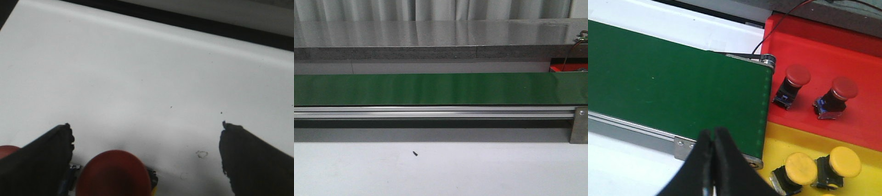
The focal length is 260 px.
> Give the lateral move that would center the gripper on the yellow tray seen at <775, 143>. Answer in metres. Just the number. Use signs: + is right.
+0.09
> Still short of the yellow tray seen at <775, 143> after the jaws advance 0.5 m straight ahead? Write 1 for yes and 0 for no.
0
